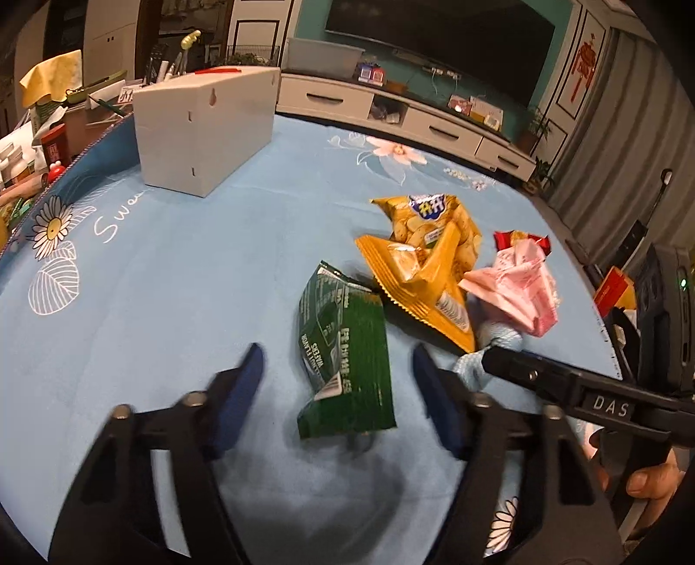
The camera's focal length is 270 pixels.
Q: Q: distance between the surface at (x=403, y=410) and the surface at (x=207, y=117) in centimetres? Digits only.
A: 28.0
Q: Based on this photo, what's the distance between the surface at (x=255, y=206) and the surface at (x=320, y=337) in centimetres? Digits only.
A: 16.9
Q: How far is the surface at (x=320, y=337) from where the picture was taken in centimetres? Digits only.
A: 12.9
